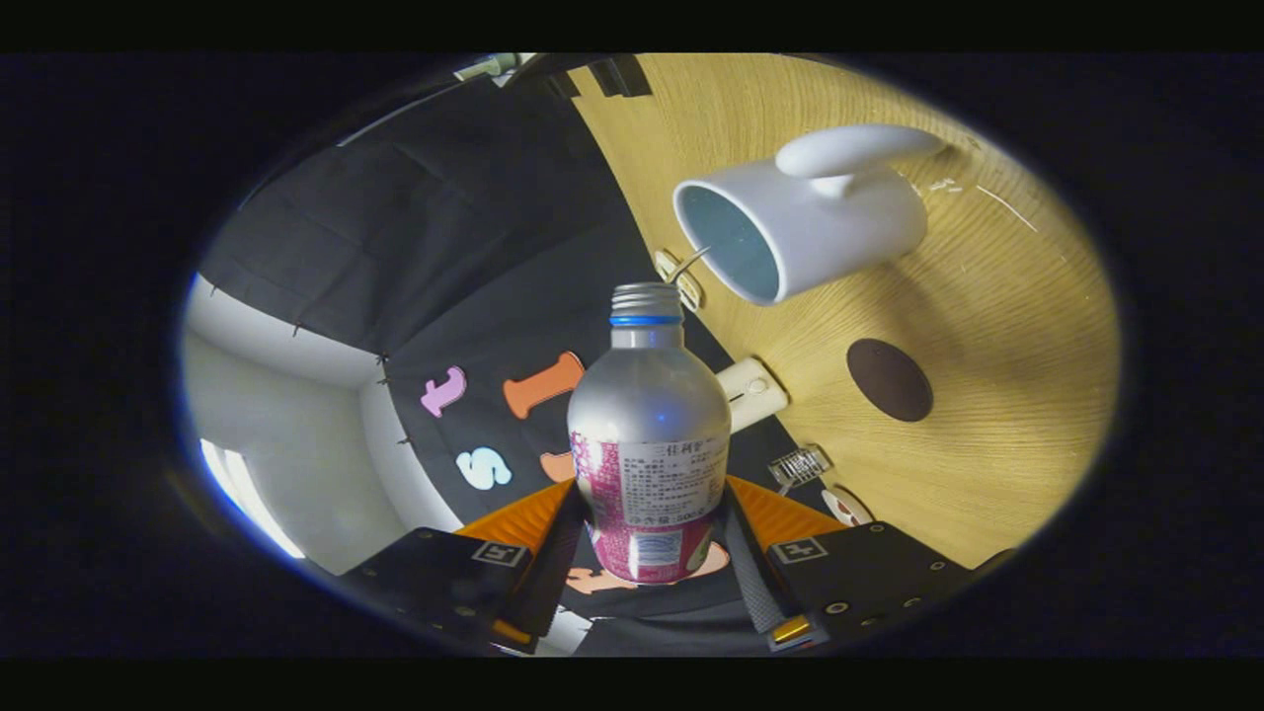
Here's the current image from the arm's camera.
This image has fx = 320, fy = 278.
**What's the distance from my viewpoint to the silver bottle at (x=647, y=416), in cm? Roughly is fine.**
About 10 centimeters.

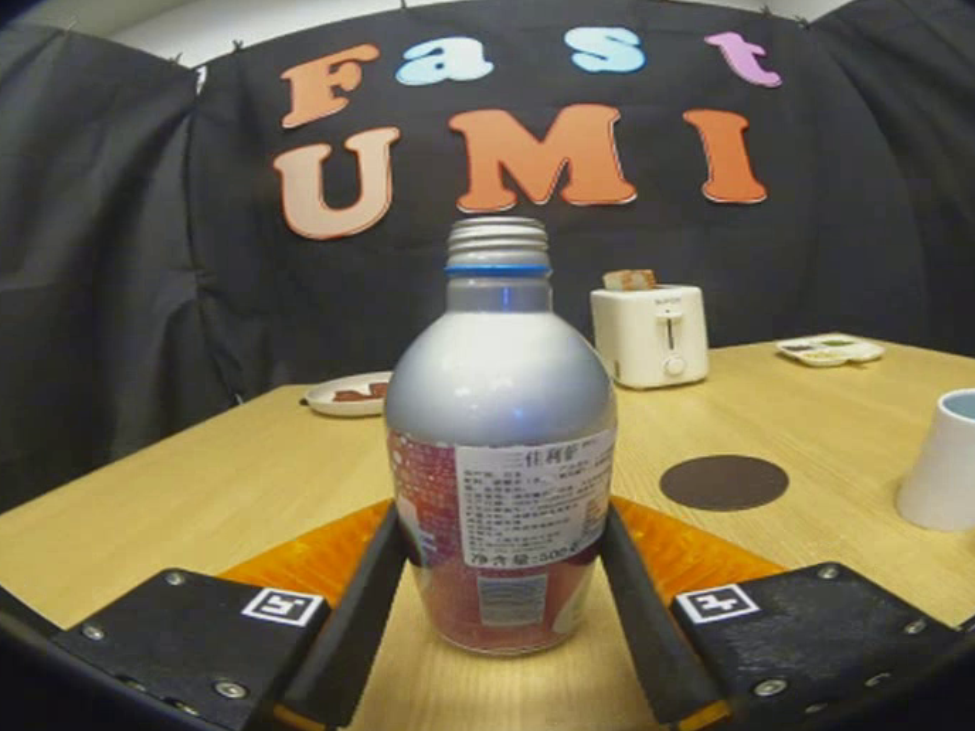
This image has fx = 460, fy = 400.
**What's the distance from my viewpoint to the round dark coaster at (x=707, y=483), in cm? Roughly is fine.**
About 28 centimeters.

